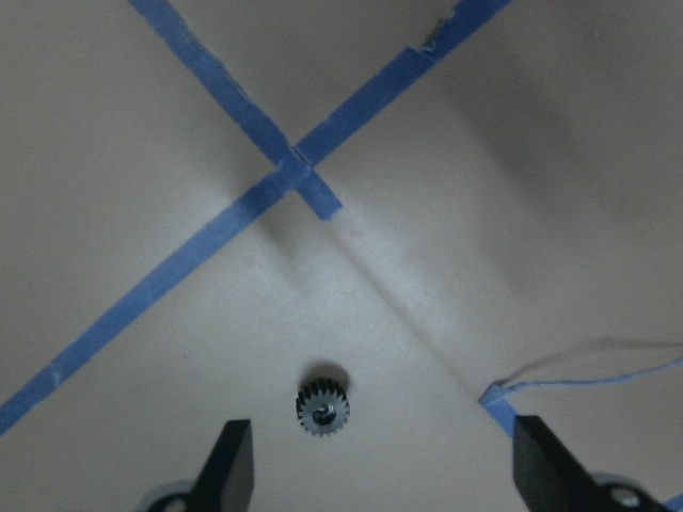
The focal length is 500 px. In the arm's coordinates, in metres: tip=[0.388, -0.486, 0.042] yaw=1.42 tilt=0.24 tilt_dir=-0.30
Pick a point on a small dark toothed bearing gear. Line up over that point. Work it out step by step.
Small dark toothed bearing gear: at (323, 410)
Going straight down, the gripper lands at: (376, 353)
Offset right in the image ≈ -0.023 m
Offset up in the image ≈ -0.025 m
Image right, in the arm's axes = (cos(yaw), sin(yaw)) = (cos(1.42), sin(1.42)) = (0.150, 0.989)
Image up, in the arm's axes = (-sin(yaw), cos(yaw)) = (-0.989, 0.150)
Move = offset right * image right + offset up * image up = -0.023 * (0.150, 0.989) + (-0.025) * (-0.989, 0.150) = (0.021, -0.026) m
New position = tip + move = (0.388, -0.486) + (0.021, -0.026) = (0.409, -0.512) m
Length of the move = sqrt(0.021^2 + (-0.026)^2) = 0.033 m
Lined up to begin with (within 0.02 m)? 0.033 >= 0.02, so no
